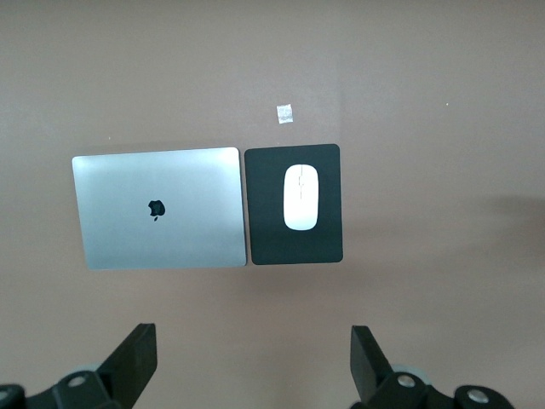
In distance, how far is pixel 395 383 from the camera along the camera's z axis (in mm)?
103

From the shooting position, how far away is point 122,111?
57.2 cm

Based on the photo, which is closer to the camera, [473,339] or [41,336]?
[473,339]

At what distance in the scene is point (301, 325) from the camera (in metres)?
0.610

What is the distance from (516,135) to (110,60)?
68.7 cm

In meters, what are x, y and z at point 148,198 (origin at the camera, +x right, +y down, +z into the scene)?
(-0.224, -0.016, 0.583)

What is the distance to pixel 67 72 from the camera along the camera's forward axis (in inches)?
22.35

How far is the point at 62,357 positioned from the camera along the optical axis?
0.661 metres

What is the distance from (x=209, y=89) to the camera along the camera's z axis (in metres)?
0.554

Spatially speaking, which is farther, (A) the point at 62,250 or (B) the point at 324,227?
(A) the point at 62,250

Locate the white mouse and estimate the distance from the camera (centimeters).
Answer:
(300, 196), 57.0 centimeters

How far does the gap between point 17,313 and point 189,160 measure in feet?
1.565

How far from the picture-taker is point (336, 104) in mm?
543

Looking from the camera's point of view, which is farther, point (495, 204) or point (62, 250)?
point (62, 250)

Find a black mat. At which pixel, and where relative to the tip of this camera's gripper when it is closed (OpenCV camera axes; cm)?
(265, 223), offset (-0.7, -3.5, 41.9)

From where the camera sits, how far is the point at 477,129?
533mm

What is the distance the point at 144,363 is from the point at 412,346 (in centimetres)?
58.7

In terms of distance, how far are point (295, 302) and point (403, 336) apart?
0.205m

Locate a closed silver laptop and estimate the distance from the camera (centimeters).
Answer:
[157,209], 58.4 centimeters

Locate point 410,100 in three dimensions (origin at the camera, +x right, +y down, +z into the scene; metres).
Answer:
(0.219, -0.176, 0.533)
